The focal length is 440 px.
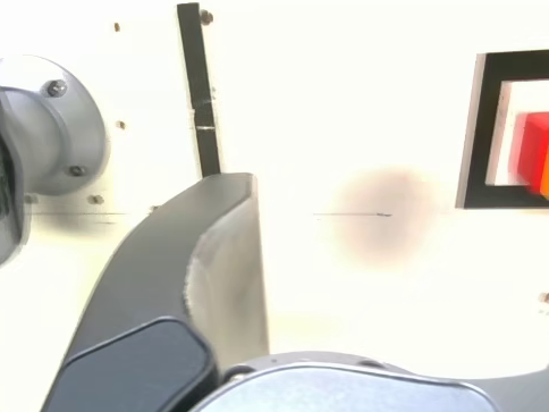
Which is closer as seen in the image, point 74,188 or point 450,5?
point 450,5

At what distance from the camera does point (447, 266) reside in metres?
0.35

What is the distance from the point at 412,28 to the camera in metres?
0.28

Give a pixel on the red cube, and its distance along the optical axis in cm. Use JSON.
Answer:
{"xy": [545, 144], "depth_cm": 26.4}

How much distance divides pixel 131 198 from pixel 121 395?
0.30 m

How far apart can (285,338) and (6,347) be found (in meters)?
0.29

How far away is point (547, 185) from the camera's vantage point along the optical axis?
264mm

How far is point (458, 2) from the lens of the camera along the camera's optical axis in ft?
0.88

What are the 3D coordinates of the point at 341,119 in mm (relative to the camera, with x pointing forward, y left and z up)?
(305, -46, 58)

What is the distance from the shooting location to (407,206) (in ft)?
1.07

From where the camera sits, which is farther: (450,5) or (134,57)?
(134,57)

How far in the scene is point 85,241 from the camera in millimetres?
371

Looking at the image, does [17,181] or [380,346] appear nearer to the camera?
[17,181]

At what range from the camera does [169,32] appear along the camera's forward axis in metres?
0.29

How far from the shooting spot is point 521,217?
0.32m

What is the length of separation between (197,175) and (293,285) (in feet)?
0.40

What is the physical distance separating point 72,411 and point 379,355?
367 millimetres

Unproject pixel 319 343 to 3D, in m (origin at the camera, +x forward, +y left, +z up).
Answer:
(0.392, -0.040, -0.122)
